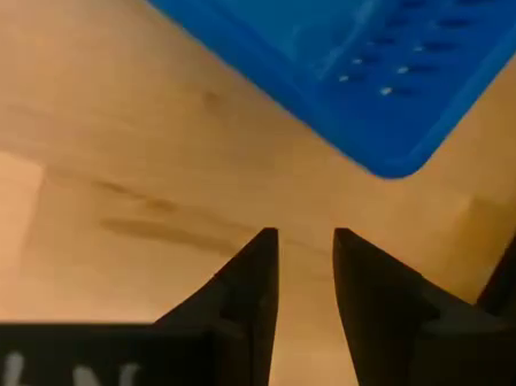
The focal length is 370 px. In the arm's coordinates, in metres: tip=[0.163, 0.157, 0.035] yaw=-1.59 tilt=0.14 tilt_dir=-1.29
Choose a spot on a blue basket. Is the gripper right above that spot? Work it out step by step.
Blue basket: pixel (375, 48)
Spot straight below the gripper: (285, 190)
Gap right in the picture ≈ 0.032 m
Gap up in the picture ≈ 0.055 m
Picture right, in the arm's axes = (cos(yaw), sin(yaw)) = (cos(-1.59), sin(-1.59)) = (-0.019, -1.000)
Picture up, in the arm's axes = (-sin(yaw), cos(yaw)) = (1.000, -0.019)
Move = gap right × picture right + gap up × picture up = 0.032 × (-0.019, -1.000) + 0.055 × (1.000, -0.019) = (0.054, -0.033) m
New position = tip + move = (0.163, 0.157) + (0.054, -0.033) = (0.217, 0.124) m
Distance to move = √(0.054² + (-0.033)²) = 0.063 m
Lined up (within 0.02 m)? 0.063 ≥ 0.02, so no
